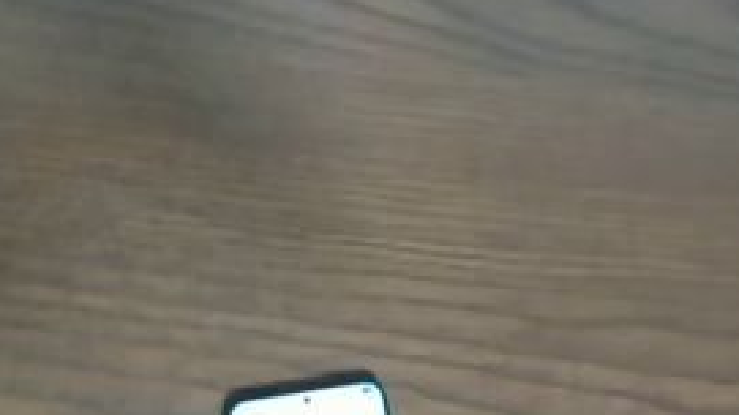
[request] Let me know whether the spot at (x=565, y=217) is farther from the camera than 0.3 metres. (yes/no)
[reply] yes
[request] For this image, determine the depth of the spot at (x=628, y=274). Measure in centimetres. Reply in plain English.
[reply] From the lens, the spot at (x=628, y=274) is about 48.4 centimetres away.
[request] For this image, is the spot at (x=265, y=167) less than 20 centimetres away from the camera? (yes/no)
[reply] no
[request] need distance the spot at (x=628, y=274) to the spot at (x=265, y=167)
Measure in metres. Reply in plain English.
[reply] Straight-line distance, the spot at (x=628, y=274) to the spot at (x=265, y=167): 0.205 metres.
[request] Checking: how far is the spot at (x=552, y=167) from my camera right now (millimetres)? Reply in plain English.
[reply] In this image, the depth of the spot at (x=552, y=167) is roughly 488 millimetres.
